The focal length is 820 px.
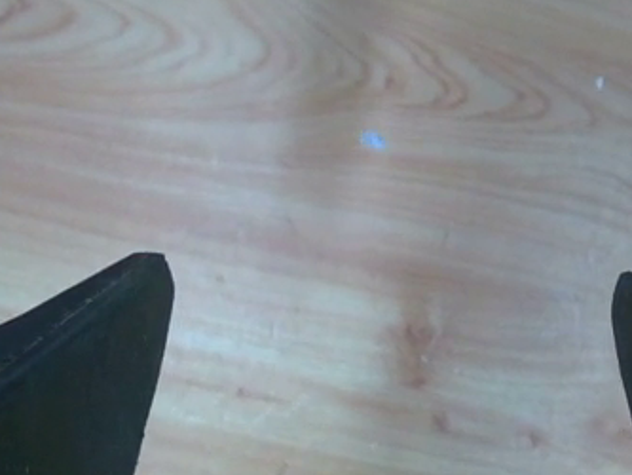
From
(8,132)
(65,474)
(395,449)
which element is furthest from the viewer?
(395,449)

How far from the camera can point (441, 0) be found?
0.276 meters

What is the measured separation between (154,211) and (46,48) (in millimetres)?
68

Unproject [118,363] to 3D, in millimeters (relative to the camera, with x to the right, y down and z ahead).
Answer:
(-29, 19, 128)

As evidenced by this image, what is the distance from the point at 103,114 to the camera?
0.294m

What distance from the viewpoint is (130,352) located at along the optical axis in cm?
13.3

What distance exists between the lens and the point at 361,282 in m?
0.302

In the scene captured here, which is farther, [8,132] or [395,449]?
[395,449]

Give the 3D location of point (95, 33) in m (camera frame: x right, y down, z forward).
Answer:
(-0.076, -0.071, 0.287)

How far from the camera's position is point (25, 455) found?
0.323ft

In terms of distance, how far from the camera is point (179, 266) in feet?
1.004

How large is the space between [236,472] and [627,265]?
0.167 metres

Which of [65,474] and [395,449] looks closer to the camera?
[65,474]

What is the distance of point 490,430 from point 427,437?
24mm

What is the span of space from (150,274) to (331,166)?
156 millimetres

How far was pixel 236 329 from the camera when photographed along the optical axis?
0.310 meters

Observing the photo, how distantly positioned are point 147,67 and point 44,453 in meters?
0.206

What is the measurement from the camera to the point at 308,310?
0.307m

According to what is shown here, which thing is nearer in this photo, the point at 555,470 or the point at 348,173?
the point at 348,173

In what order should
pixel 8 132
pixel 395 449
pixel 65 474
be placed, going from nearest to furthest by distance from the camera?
pixel 65 474 → pixel 8 132 → pixel 395 449

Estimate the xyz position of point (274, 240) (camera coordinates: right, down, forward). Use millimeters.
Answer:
(-14, 1, 301)

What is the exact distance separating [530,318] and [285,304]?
0.298 ft

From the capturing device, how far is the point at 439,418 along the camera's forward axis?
1.030 ft
